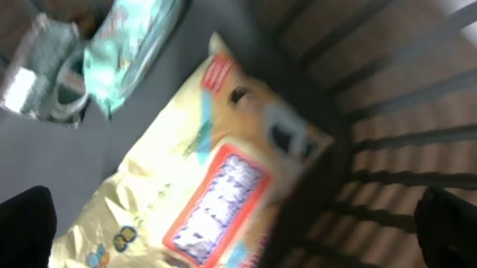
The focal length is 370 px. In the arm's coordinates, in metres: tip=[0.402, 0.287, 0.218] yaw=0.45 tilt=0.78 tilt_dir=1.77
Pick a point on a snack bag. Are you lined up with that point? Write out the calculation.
Snack bag: at (173, 225)
Spot straight below the gripper: (170, 196)
Gap right in the image ≈ 0.004 m
Gap up in the image ≈ -0.020 m
Image right, in the arm's axes = (cos(yaw), sin(yaw)) = (cos(0.45), sin(0.45)) = (0.900, 0.435)
Image up, in the arm's axes = (-sin(yaw), cos(yaw)) = (-0.435, 0.900)
Move = gap right * image right + gap up * image up = 0.004 * (0.900, 0.435) + (-0.020) * (-0.435, 0.900) = (0.012, -0.016) m
Goal = tip + move = (0.402, 0.287) + (0.012, -0.016) = (0.414, 0.271) m
Distance to move = sqrt(0.012^2 + (-0.016)^2) = 0.02000 m
Lined up (within 0.02 m)? 0.02000 >= 0.02, so no
